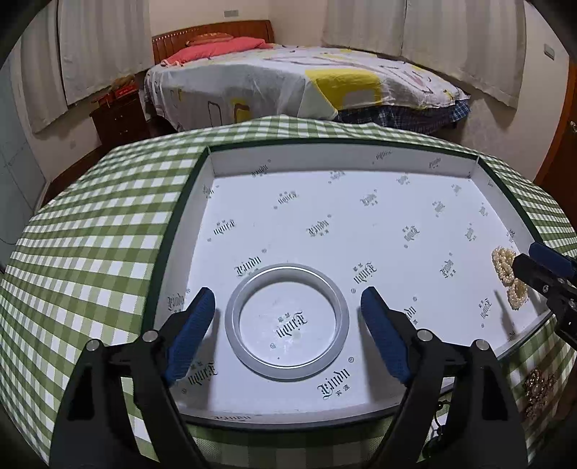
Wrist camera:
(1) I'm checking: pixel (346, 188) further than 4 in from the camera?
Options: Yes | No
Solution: Yes
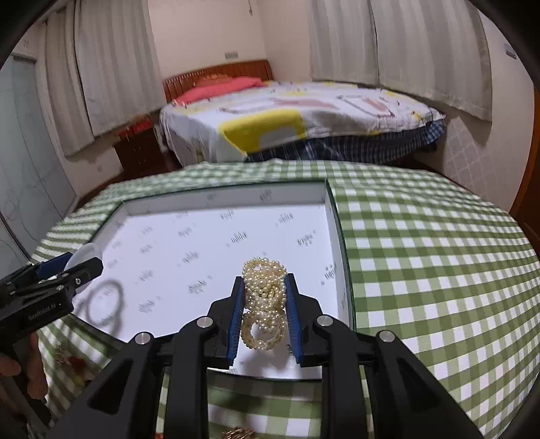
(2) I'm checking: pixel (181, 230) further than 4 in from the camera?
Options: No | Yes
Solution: Yes
